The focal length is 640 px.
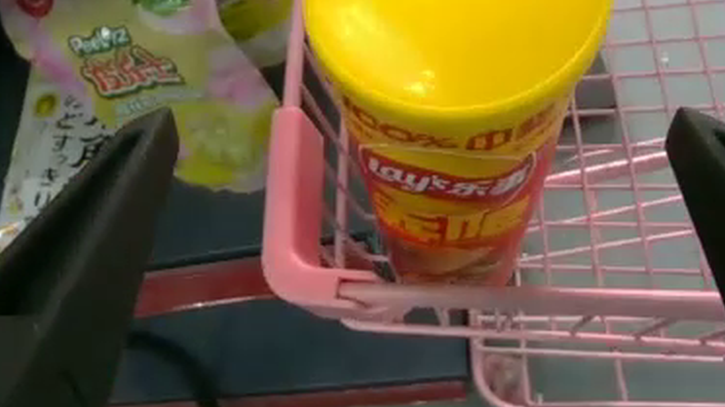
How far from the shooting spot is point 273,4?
448mm

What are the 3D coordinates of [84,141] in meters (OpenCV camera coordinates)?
(-0.236, -0.053, 0.540)

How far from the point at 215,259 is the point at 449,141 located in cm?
38.0

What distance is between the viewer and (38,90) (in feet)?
1.88

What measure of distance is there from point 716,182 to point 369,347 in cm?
77.7

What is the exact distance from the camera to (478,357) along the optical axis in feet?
2.59

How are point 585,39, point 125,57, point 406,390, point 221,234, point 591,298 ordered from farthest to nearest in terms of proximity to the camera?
1. point 406,390
2. point 221,234
3. point 125,57
4. point 591,298
5. point 585,39

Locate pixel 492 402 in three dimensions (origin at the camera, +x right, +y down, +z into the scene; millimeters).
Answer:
(156, 240, 792)

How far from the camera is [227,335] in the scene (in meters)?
0.92

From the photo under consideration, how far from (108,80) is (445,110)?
35.0 cm

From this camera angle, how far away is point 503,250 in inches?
9.09

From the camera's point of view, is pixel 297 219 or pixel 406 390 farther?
pixel 406 390

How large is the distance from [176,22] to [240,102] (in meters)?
0.07

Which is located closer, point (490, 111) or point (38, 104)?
point (490, 111)

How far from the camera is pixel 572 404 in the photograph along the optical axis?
0.81 meters

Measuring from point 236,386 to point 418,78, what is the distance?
33.04 inches

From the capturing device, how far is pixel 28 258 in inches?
3.38

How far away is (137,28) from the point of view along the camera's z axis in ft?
1.22

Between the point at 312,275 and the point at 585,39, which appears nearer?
the point at 585,39

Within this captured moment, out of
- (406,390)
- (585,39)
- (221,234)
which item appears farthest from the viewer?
(406,390)

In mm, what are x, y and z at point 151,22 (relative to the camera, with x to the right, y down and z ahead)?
(-123, -105, 364)

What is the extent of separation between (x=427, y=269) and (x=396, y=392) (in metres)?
0.64

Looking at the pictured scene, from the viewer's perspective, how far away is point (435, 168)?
0.517 ft
